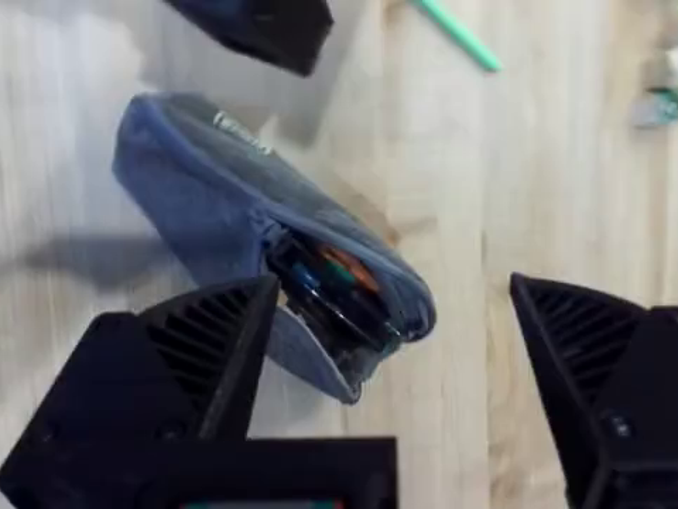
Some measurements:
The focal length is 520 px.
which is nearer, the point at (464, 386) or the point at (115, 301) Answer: The point at (115, 301)
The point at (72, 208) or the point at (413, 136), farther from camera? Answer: The point at (413, 136)
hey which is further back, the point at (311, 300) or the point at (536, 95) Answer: The point at (536, 95)
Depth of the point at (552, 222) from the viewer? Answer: 45.9 cm
